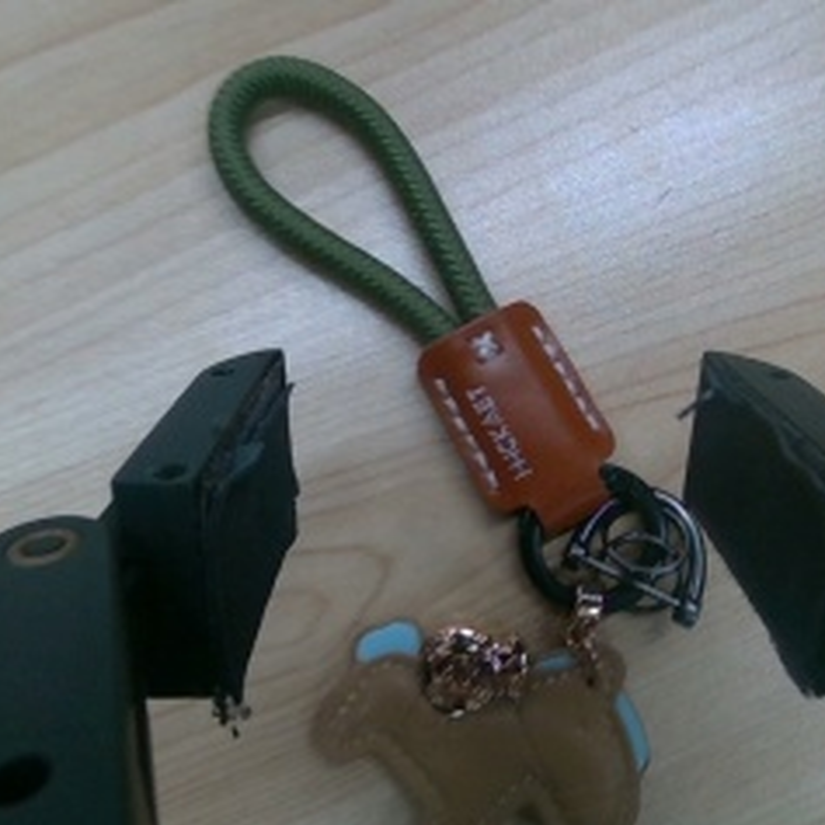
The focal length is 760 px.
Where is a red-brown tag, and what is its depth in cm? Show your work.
Position in the image: (499, 377)
Endpoints: (466, 324), (579, 520)
Size in pixels = √((579 - 466)² + (520 - 324)²) = 226 px
Real size ≈ 4.1 cm
Distance = focal length · real size / size in pixels = 760 · 4.1 / 226 = 13.8 cm
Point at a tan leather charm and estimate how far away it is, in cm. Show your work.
Position in the image: (544, 753)
Endpoints: (319, 714), (644, 754)
Size in pixels = √((644 - 319)² + (754 - 714)²) = 327 px
Real size ≈ 5.7 cm
Distance = focal length · real size / size in pixels = 760 · 5.7 / 327 = 13.2 cm
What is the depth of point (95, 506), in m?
0.139
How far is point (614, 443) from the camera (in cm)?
13.8
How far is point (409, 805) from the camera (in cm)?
13.7
